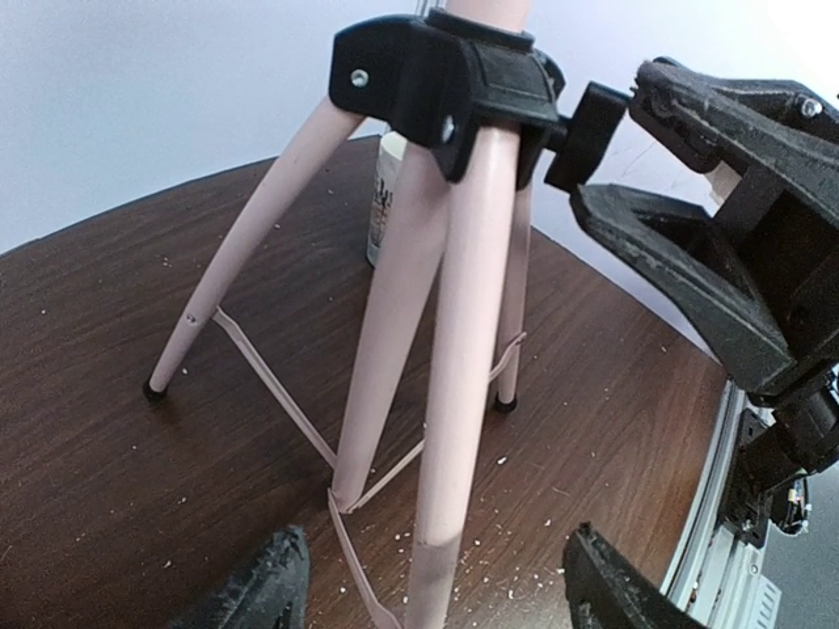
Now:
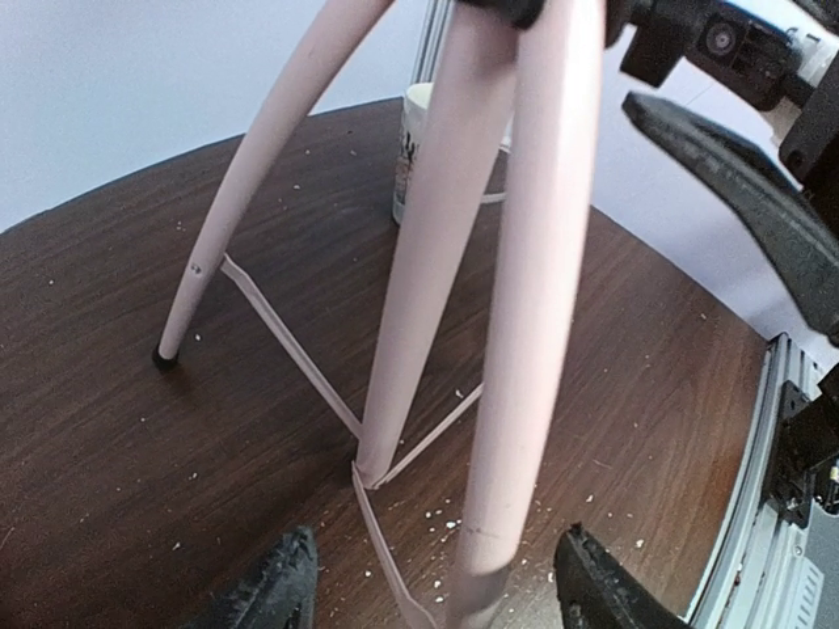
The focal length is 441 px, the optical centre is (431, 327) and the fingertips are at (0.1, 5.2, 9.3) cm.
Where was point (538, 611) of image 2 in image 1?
[499, 625]
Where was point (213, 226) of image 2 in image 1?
[208, 285]
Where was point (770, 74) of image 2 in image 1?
[709, 141]
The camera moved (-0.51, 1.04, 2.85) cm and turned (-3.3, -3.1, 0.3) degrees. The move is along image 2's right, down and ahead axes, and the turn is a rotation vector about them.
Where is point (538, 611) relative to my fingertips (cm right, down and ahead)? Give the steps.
Match in image 1: (499, 625)
Lens distortion: too large to triangulate
Depth ≈ 23.0 cm
Right of the camera ≈ 6.6 cm
Down from the camera ≈ 17.6 cm
From the fingertips = (right, down, depth) − fingertips = (6.6, 17.6, 23.0) − (0.1, 5.2, 9.3) = (6.5, 12.4, 13.7) cm
If I closed now, would that point be between the fingertips? no
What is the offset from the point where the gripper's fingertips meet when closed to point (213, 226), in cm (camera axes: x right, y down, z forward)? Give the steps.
Match in image 1: (208, 285)
Lens distortion: too large to triangulate
Depth ≈ 15.7 cm
Right of the camera ≈ -8.7 cm
Down from the camera ≈ -4.0 cm
From the fingertips = (right, down, depth) − fingertips = (-8.7, -4.0, 15.7) − (0.1, 5.2, 9.3) = (-8.8, -9.2, 6.4) cm
If I closed now, would that point be between the fingertips? no
